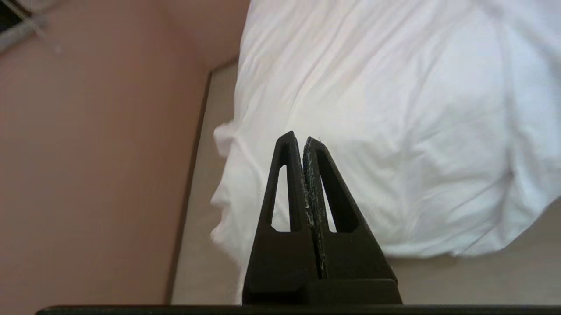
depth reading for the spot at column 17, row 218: 81.1 centimetres.
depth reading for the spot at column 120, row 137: 129.0 centimetres.
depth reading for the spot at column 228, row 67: 246.4 centimetres.
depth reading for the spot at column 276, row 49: 88.9 centimetres.
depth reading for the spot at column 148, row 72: 168.5 centimetres.
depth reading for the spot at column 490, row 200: 57.1 centimetres.
